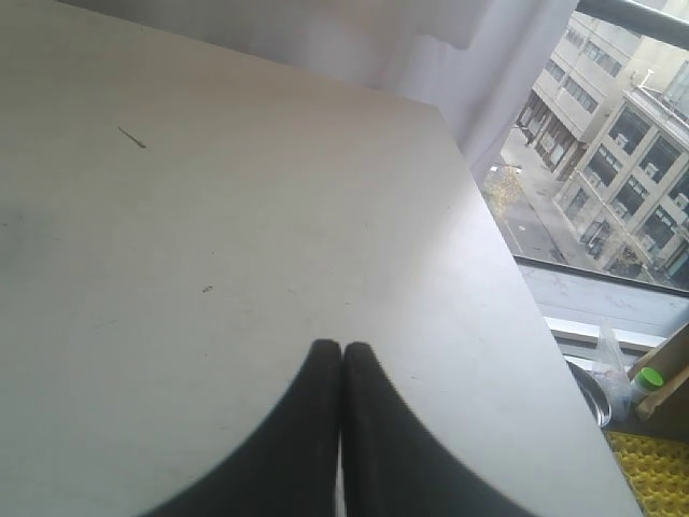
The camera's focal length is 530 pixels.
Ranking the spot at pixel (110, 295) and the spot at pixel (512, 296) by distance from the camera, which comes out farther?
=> the spot at pixel (512, 296)
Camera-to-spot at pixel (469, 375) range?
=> approximately 29.0 cm
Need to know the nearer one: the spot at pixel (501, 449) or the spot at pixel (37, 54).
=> the spot at pixel (501, 449)
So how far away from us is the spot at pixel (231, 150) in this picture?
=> approximately 42.4 cm
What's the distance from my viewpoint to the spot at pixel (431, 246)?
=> approximately 39.0 cm
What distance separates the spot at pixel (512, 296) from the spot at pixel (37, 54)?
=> approximately 44.2 cm
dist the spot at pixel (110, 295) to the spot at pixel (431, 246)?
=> approximately 22.0 cm
